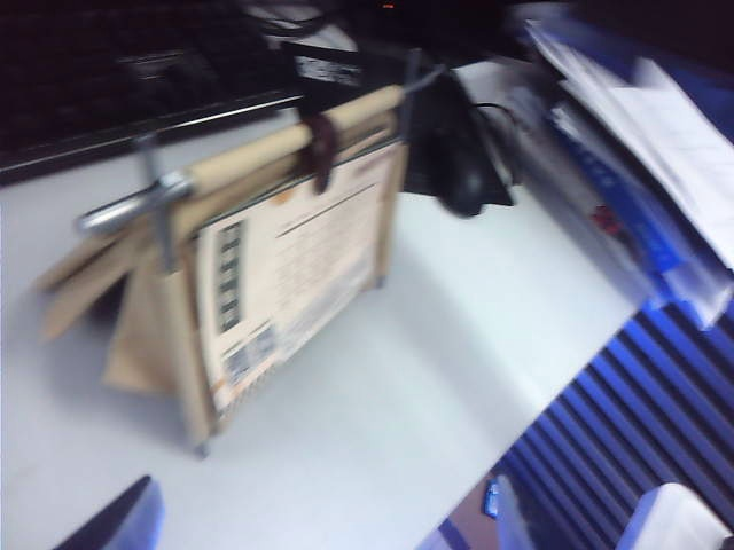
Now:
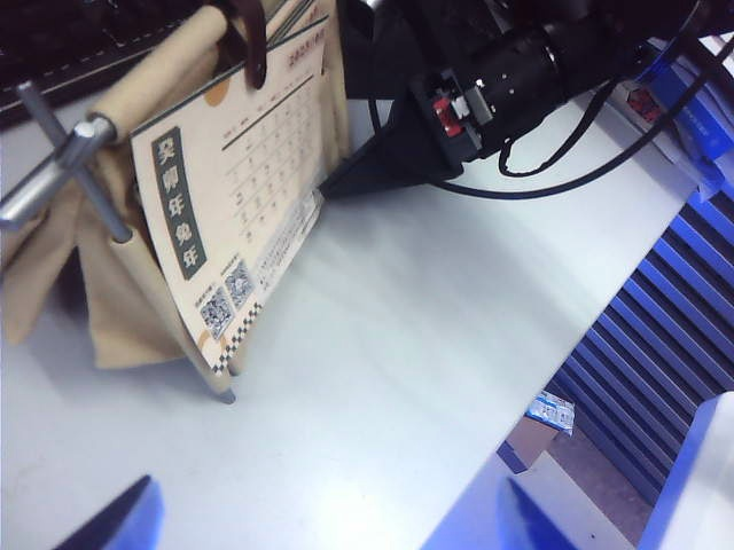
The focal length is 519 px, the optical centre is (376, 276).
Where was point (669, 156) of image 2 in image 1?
[623, 266]
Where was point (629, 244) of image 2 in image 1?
[584, 338]
